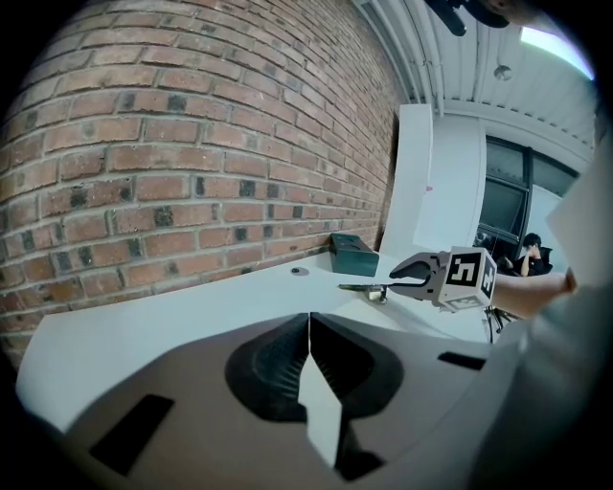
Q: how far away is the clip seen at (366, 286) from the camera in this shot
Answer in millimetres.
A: ~375 millimetres
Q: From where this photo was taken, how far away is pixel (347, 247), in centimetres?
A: ~49 centimetres
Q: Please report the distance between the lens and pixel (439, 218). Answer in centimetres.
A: ~121 centimetres
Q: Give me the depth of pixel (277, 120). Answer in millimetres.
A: ~323 millimetres
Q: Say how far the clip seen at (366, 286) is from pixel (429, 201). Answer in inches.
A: ~60 inches
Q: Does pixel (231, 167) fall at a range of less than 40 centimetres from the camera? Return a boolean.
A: true
